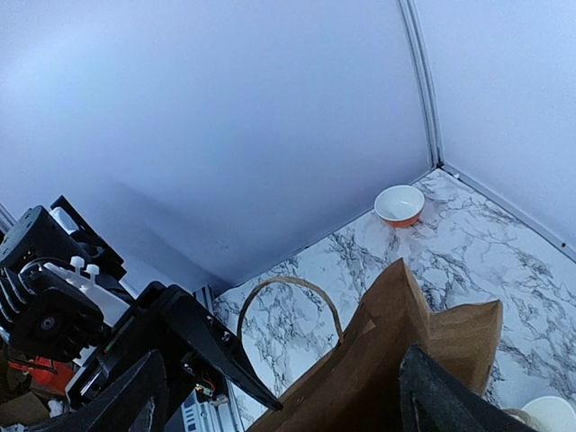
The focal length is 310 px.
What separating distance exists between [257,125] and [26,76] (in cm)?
49.7

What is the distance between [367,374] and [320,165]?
0.52 metres

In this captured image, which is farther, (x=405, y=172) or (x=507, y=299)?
(x=405, y=172)

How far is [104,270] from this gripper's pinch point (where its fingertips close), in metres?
0.23

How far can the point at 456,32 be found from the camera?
19.66 inches

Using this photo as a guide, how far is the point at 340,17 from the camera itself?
56.1 cm

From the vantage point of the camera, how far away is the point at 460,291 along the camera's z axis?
1.661ft

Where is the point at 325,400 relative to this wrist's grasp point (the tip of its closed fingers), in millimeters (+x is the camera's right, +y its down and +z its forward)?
(42, 128, 165)

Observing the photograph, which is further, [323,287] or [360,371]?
[323,287]

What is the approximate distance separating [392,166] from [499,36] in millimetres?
449

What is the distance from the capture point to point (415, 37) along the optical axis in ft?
2.00

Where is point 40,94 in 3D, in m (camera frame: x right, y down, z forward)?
(-0.464, -0.229, 0.447)

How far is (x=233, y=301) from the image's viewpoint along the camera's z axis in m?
0.72

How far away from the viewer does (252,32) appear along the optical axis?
0.53m

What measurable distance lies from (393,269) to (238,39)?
1.651 ft

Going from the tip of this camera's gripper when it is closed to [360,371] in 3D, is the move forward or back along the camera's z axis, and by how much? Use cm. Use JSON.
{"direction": "forward", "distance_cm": 18.0}

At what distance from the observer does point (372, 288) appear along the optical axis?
9.82 inches

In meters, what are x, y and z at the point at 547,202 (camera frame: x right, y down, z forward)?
(0.557, -0.022, 0.480)

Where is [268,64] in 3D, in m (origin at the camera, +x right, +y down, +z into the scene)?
(-0.023, -0.297, 0.572)

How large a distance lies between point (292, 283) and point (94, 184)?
487 mm

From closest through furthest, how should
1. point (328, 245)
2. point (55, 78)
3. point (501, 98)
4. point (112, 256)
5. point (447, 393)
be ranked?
1. point (447, 393)
2. point (112, 256)
3. point (55, 78)
4. point (501, 98)
5. point (328, 245)

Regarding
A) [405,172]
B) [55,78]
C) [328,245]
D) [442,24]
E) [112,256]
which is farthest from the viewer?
[405,172]

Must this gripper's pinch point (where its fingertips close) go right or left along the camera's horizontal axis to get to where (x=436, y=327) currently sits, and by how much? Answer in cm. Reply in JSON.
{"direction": "right", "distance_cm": 13.4}

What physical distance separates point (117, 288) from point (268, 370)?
427 millimetres

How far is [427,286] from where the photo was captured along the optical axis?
1.792ft

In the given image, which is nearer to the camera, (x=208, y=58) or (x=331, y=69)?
(x=208, y=58)

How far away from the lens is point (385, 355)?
0.29m
